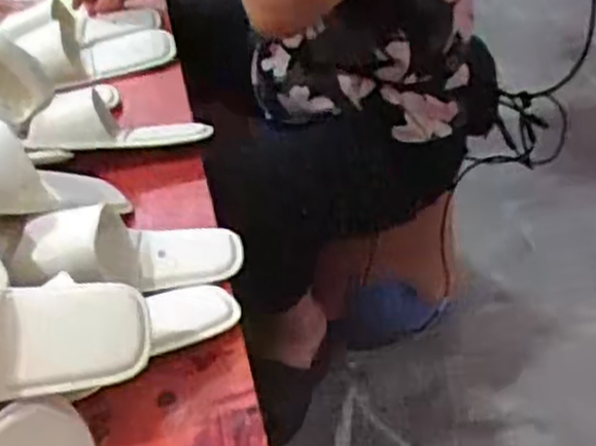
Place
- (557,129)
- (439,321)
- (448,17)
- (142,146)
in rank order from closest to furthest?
(142,146)
(448,17)
(557,129)
(439,321)

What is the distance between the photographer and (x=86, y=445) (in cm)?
54.7

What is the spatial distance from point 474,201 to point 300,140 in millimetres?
471

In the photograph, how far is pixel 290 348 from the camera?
45.50 inches

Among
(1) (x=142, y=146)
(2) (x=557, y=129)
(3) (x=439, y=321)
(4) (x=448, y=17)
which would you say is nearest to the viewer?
(1) (x=142, y=146)

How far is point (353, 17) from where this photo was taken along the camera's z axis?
0.826 m

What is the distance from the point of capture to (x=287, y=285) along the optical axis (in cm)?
112.2

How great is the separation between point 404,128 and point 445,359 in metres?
0.414

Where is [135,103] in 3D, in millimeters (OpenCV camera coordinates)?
(-188, -138, 915)

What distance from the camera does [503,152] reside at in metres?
1.022

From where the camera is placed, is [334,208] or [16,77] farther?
[334,208]

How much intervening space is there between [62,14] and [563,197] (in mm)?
858

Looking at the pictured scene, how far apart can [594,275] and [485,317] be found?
254 mm

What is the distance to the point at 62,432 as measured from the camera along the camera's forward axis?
531 mm

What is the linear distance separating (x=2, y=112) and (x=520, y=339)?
788 mm

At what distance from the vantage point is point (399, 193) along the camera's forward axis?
1034mm

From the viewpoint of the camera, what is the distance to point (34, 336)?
0.543 meters

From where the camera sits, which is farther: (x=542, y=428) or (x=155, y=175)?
(x=542, y=428)

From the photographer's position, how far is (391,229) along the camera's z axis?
108.8 cm

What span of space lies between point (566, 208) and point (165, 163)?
31.96 inches

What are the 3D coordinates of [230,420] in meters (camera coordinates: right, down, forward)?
(-0.049, 0.143, 0.570)

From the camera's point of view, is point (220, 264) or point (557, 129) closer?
point (220, 264)

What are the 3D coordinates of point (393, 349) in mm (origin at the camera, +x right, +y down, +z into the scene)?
(142, 189, 1175)
